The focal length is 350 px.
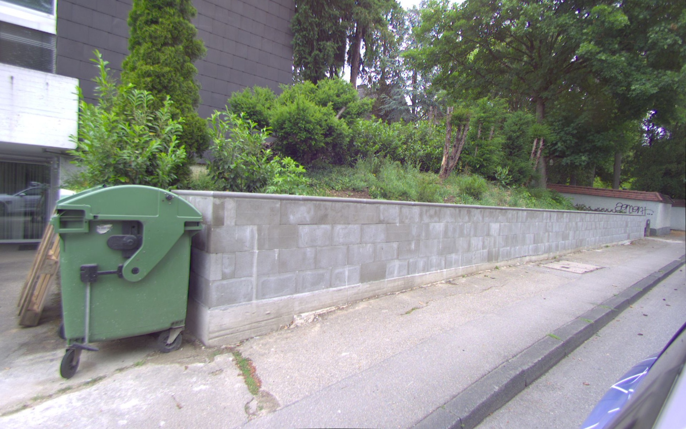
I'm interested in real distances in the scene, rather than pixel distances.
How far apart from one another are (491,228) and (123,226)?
6158mm

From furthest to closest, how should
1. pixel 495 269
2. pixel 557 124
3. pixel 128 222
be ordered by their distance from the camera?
1. pixel 557 124
2. pixel 495 269
3. pixel 128 222

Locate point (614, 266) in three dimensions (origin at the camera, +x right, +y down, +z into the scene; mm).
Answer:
(6253, 1219, 8048)

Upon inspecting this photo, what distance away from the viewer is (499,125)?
1230 centimetres

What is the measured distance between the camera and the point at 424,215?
544cm

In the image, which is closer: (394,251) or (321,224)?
(321,224)

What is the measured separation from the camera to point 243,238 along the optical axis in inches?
138

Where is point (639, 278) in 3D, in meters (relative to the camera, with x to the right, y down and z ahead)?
(5.89, 1.27, 6.93)

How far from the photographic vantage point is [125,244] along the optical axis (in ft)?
9.06

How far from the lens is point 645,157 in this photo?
75.1 feet

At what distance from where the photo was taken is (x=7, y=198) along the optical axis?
8564 mm

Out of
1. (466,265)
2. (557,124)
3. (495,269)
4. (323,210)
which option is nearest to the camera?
(323,210)

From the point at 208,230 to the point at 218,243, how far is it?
182 millimetres

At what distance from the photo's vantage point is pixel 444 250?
5833mm

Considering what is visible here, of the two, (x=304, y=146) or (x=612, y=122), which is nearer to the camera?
(x=304, y=146)

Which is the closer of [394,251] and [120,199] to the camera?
[120,199]

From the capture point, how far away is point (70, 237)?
263 centimetres

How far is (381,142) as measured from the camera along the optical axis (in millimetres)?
10525

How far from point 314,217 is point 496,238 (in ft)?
14.9

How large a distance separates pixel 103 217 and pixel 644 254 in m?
13.7

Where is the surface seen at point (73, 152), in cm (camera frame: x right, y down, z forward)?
(-285, -60, 381)

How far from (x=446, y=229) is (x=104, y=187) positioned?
4741mm

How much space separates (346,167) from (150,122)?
467cm
